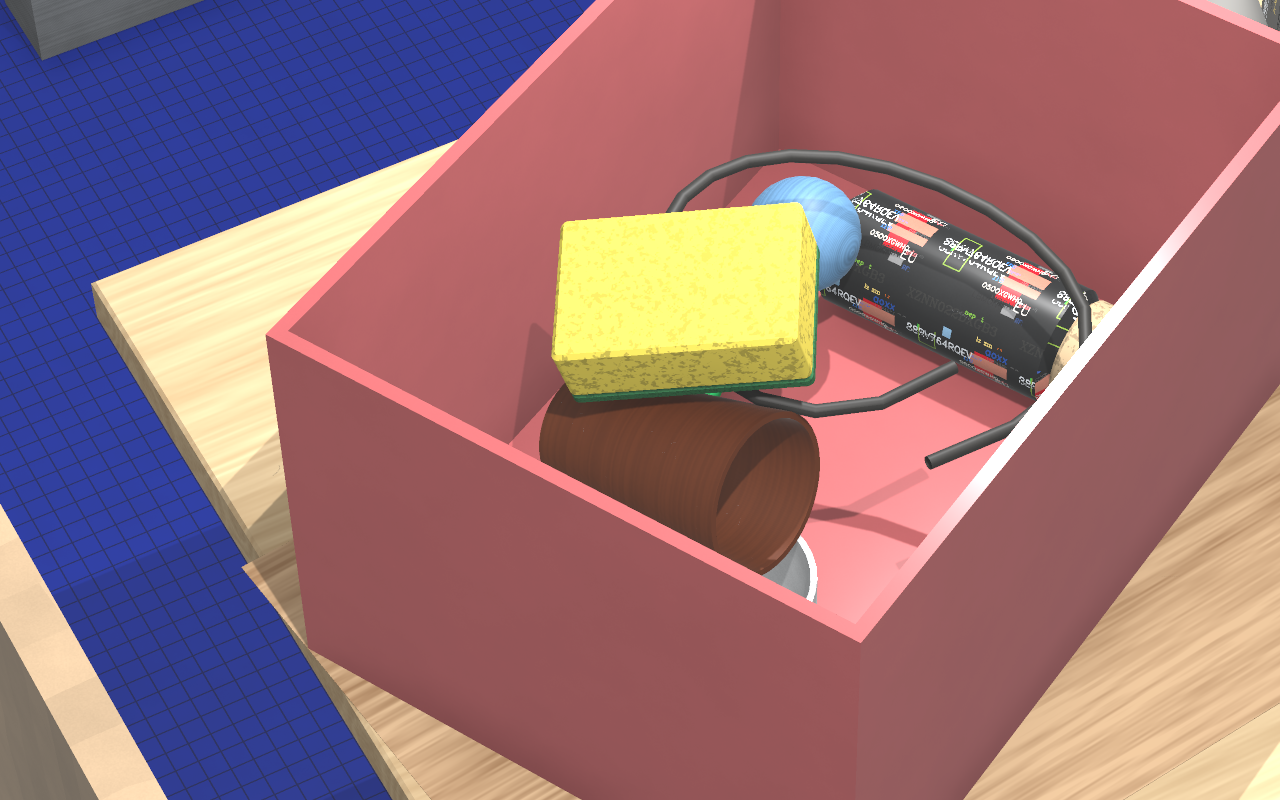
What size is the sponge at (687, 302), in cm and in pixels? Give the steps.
Physical size: about 11.5 cm
Edge pixels: (554, 312), (817, 293)
Size in pixels = sqrt((817 - 554)^2 + (312 - 293)^2) = 264 px
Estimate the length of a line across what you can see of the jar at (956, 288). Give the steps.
Physical size: about 5.9 cm
Edge pixels: (928, 348), (981, 238)
Size in pixels = sqrt((981 - 928)^2 + (348 - 238)^2) = 122 px
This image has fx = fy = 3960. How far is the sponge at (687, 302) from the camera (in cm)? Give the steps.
Depth = focal length * physical size / size in pixels = 3960 * 11.5 / 264 = 172.5 cm
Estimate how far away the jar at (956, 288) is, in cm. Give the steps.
Depth = focal length * physical size / size in pixels = 3960 * 5.9 / 122 = 191.5 cm
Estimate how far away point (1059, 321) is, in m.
1.898
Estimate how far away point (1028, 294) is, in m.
1.908
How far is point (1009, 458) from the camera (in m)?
1.635
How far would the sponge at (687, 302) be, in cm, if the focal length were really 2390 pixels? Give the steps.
Depth = focal length * physical size / size in pixels = 2390 * 11.5 / 264 = 104.1 cm
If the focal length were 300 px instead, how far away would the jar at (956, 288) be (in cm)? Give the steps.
Depth = focal length * physical size / size in pixels = 300 * 5.9 / 122 = 14.5 cm
